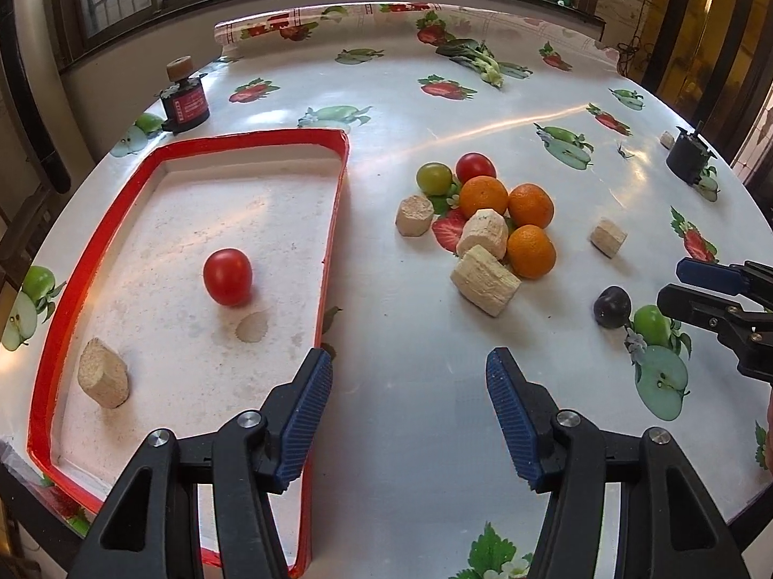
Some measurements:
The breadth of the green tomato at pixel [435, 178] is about 2.8 cm.
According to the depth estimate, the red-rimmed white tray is 24.5 cm from the camera.
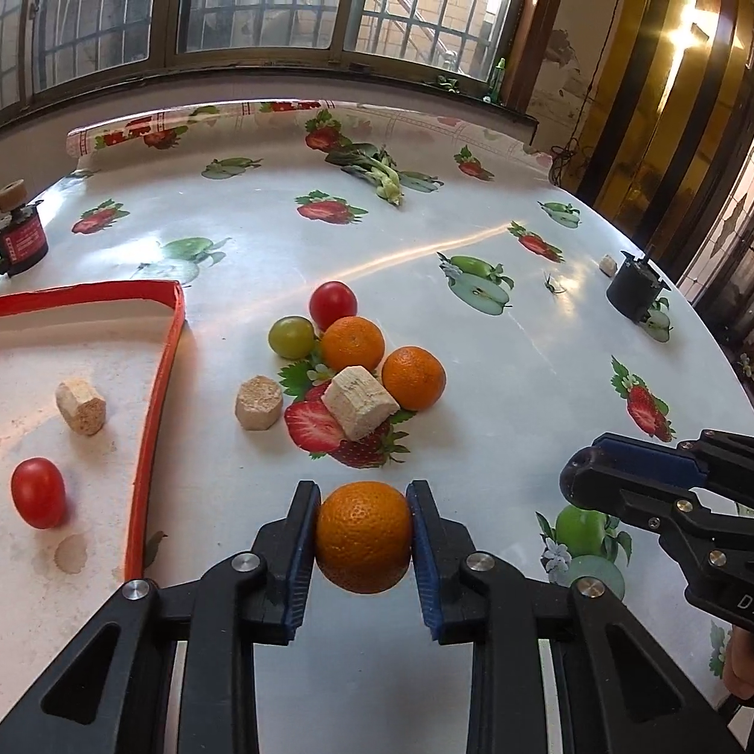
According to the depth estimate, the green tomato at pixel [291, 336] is 21.1 cm from the camera.
